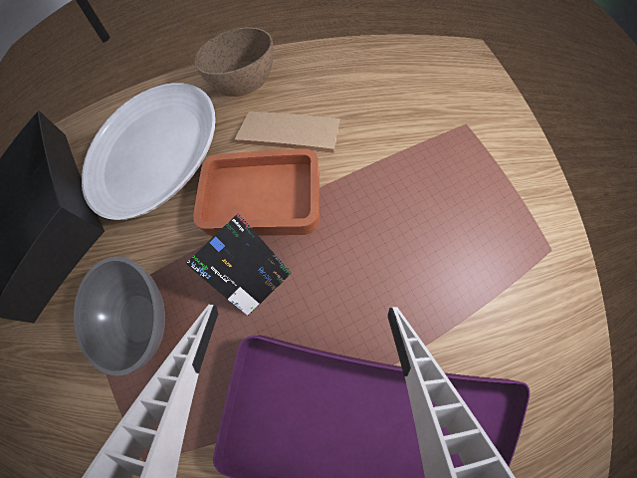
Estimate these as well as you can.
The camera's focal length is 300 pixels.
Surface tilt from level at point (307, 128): 9 degrees
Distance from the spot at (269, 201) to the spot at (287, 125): 4.3 inches
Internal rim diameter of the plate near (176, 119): 8.5 inches
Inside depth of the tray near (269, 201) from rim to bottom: 0.7 inches
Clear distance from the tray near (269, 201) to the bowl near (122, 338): 2.8 inches
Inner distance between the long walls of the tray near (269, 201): 2.9 inches
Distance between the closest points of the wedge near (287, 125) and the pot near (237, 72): 1.3 inches
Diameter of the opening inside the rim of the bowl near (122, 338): 4.4 inches
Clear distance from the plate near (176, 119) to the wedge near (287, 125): 1.1 inches
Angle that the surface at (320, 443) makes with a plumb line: 90 degrees
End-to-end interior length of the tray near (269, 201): 4.6 inches
